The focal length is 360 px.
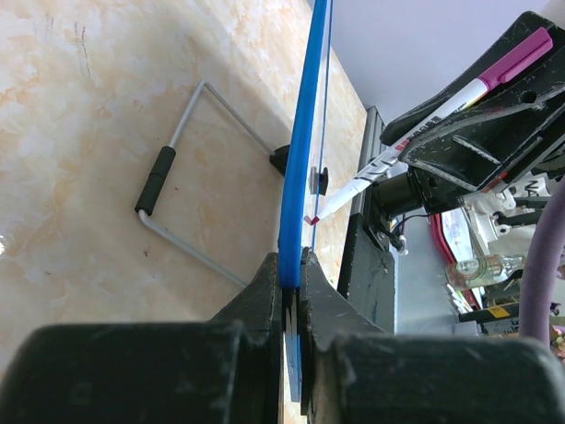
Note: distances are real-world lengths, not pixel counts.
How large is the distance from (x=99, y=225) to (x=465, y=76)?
0.231 metres

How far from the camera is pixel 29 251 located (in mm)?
164

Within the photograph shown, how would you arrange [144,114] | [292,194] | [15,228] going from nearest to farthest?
[292,194] → [15,228] → [144,114]

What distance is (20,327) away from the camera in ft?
0.499

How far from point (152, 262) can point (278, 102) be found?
0.901 feet

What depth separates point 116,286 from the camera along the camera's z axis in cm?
19.3

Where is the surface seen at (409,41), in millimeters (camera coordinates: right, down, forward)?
(252, -337, 705)

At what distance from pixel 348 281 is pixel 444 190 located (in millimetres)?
207

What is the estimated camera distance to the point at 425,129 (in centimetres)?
20.1

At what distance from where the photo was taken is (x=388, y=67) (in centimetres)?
74.6

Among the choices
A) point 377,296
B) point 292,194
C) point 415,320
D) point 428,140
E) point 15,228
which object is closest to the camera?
point 292,194

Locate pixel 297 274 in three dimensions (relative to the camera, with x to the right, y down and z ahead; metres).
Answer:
(0.004, 0.017, 0.101)

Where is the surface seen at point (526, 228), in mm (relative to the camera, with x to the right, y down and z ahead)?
(998, 66, 1435)

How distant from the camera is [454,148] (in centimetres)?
21.9

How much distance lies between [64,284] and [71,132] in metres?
0.084

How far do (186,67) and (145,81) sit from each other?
0.056m

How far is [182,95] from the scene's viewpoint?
287 millimetres

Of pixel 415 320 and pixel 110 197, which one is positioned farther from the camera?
pixel 415 320

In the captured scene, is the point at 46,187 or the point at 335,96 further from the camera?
the point at 335,96

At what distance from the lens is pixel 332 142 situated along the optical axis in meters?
0.531

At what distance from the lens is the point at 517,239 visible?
1.477 m

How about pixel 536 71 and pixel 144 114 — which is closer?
pixel 536 71

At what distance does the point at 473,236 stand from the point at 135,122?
52.76 inches
